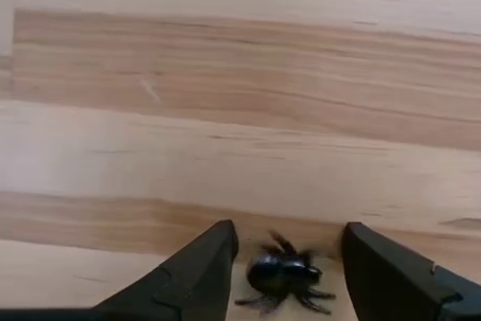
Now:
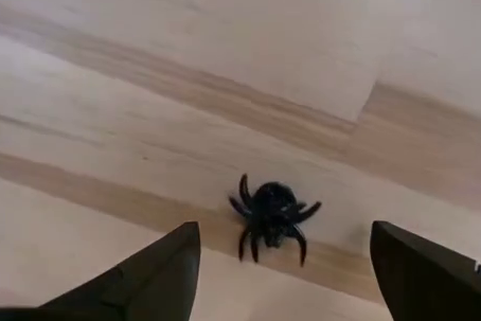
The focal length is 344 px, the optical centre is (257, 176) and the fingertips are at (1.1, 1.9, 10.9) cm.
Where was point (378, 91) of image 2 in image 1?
[22, 18]
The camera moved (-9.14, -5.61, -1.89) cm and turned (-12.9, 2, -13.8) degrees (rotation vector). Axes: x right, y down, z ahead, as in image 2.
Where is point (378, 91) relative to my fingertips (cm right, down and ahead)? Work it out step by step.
Match in image 1: (22, 18)
Lens distortion: small
Corrected for the turn = (22, 18) rotated by (12.9, -2, 13.8) degrees = (26, -162)
Disparity in x = 26 − 378 = -352 px
Pixels from centre = 26 − 257 = -231 px
Depth = (focal length × move right − pixels from centre × move ahead) ÷ disparity = (344 × (-9.14) − (-231) × (-1.89)) ÷ (-352) = (-3144.16 − 436.59) ÷ (-352) = -3580.75 ÷ (-352) = 10.2 cm
Right of the camera = (x − centre x) × depth ÷ focal length = (378 − 257) × 10.2 ÷ 344 = 3.6 cm
Down from the camera = (y − centre y) × depth ÷ focal length = (91 − 176) × 10.2 ÷ 344 = -2.5 cm
Offset = (right, down, depth) − fingertips = (3.6, -2.5, 10.2) − (1.1, 1.9, 10.9) = (2.5, -4.4, -0.7) cm
If I closed now, would that point be between the fingertips? no
